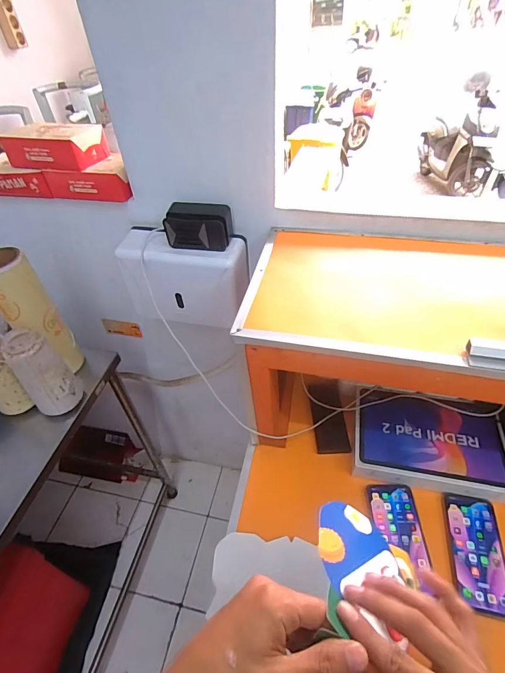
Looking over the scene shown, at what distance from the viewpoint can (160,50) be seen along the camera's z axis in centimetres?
57.1

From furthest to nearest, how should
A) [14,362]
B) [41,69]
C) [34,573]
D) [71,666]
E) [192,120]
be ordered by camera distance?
1. [41,69]
2. [71,666]
3. [34,573]
4. [14,362]
5. [192,120]

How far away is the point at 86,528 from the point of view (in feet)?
5.107

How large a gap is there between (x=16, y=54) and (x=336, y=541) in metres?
1.961

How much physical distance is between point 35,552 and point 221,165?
43.91 inches

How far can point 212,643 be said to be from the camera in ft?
0.749

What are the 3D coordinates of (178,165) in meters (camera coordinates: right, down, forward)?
(-0.145, -0.333, 0.708)

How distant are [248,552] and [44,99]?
175.9cm

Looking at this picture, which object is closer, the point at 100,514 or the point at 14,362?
the point at 14,362

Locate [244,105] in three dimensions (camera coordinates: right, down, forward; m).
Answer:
(-0.014, -0.383, 0.599)

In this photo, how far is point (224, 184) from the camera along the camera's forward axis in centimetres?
71.3

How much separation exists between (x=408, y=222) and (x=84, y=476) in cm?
170.3

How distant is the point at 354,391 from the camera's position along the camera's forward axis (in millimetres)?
782

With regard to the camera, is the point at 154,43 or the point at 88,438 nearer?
the point at 154,43

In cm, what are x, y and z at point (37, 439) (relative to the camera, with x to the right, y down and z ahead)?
(-51.5, 24.6, 86.8)

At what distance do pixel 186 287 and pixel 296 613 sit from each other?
661 millimetres

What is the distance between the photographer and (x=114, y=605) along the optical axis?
4.207 feet

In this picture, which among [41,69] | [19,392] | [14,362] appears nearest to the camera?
[14,362]

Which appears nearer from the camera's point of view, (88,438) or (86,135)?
(86,135)

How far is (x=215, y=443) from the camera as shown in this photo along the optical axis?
151.0 centimetres

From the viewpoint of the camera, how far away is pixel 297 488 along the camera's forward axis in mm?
685

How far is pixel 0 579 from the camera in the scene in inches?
35.44

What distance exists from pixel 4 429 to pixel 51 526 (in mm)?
931
